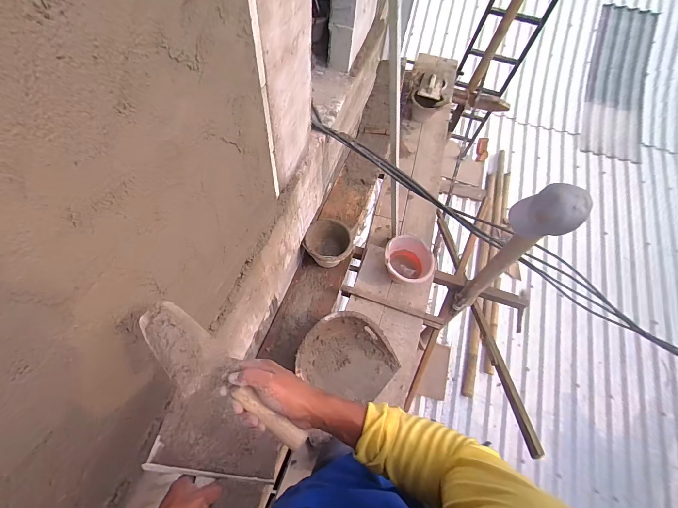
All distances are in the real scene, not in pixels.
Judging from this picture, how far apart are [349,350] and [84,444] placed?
42.83 inches

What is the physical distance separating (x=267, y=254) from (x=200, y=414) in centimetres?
57.0

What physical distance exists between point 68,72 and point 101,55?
4.6 centimetres

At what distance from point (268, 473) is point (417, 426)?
12.17 inches

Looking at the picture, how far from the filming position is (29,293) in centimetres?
35.9

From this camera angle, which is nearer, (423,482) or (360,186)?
(423,482)

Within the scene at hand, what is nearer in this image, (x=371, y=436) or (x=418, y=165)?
(x=371, y=436)

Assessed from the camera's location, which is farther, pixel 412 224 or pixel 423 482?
pixel 412 224

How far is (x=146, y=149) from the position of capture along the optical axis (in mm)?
459

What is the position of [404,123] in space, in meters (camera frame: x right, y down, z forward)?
(0.485, -0.969, 2.347)

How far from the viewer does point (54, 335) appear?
1.332 feet

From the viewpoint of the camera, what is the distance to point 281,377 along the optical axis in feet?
1.414

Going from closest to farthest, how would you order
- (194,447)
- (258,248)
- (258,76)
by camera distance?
(194,447)
(258,76)
(258,248)

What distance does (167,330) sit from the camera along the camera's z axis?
44.6 centimetres

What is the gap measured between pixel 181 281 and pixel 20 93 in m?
0.410

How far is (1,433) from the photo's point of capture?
0.379 meters

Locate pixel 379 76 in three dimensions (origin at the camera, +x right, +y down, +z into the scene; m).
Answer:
(0.289, -1.252, 2.228)

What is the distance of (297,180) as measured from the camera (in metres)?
1.165

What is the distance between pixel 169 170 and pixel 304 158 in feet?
2.444

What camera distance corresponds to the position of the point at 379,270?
1.728 metres

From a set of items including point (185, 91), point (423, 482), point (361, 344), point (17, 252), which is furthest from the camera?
point (361, 344)

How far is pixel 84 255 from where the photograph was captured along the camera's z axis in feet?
1.357

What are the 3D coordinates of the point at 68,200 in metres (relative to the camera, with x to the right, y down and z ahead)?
(-0.317, -0.062, 0.369)
